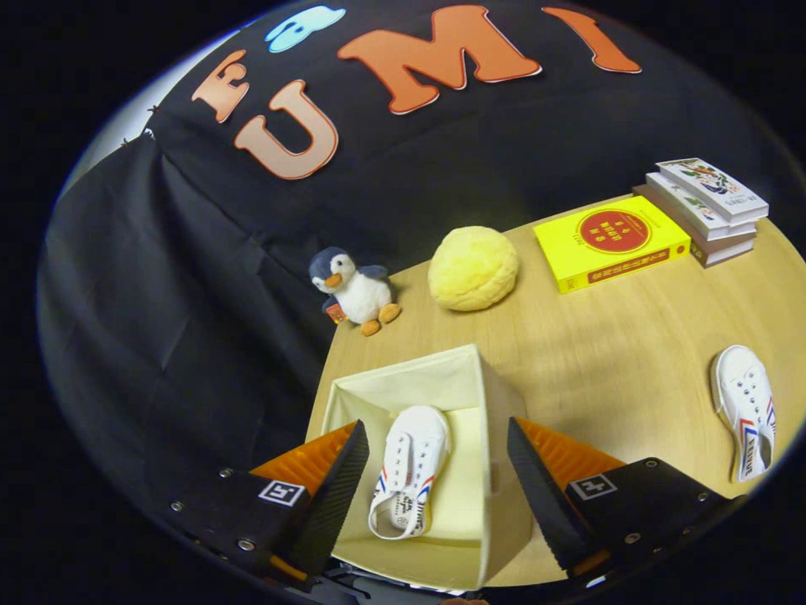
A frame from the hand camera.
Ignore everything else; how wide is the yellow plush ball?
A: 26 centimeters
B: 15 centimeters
B
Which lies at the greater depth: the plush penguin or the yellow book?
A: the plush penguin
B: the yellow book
A
